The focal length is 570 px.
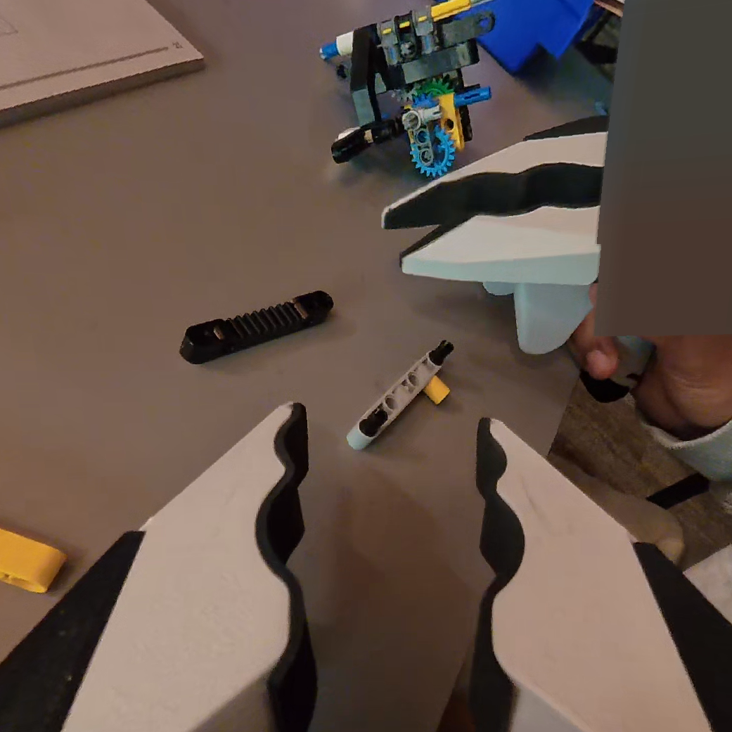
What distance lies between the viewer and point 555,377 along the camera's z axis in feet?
0.84

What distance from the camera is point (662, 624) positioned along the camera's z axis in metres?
0.07

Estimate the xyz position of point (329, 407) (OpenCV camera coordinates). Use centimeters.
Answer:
(-1.1, 1.6, 18.5)

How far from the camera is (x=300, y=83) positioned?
290mm

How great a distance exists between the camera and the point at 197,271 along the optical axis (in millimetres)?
193

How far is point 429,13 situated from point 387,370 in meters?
0.15

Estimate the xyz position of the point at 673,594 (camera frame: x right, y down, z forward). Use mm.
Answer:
(45, 33, 75)

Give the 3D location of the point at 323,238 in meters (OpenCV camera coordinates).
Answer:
(-0.015, -0.045, 0.233)

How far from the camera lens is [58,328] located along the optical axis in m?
0.16

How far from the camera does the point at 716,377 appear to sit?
233mm

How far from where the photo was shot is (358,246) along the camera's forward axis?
9.50 inches

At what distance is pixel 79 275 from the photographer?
171 millimetres

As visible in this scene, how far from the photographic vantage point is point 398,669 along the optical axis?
5.52 inches
